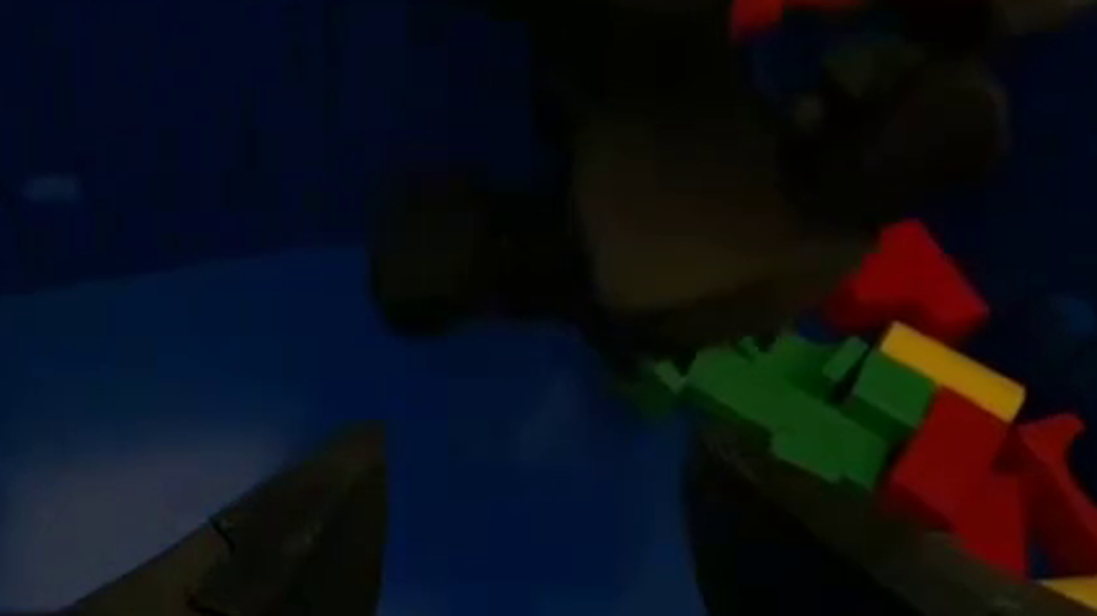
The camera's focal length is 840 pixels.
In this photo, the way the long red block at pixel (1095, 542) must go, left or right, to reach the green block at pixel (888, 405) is left.
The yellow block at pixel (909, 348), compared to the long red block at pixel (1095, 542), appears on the left side in the image.
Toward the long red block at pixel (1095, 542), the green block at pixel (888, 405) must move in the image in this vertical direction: down.
